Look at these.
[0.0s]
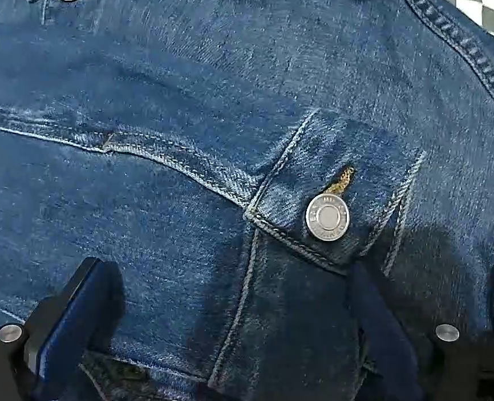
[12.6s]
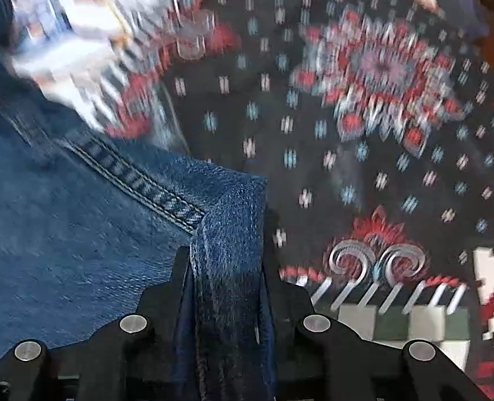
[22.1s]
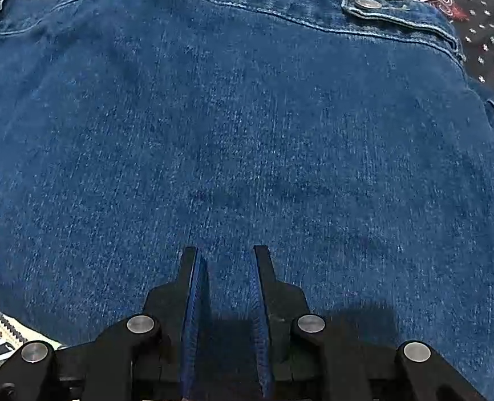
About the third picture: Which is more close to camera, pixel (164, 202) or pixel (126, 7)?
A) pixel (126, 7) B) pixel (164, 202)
B
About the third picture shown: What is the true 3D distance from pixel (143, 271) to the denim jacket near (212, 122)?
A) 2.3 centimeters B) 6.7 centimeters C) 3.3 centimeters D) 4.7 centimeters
B
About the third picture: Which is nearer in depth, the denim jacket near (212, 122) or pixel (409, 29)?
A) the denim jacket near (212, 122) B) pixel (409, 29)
A
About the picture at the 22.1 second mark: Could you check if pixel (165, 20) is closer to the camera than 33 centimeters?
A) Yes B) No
A
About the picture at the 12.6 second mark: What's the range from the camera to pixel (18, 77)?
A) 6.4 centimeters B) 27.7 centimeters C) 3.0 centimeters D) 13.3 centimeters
D
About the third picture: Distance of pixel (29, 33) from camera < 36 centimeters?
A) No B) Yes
B
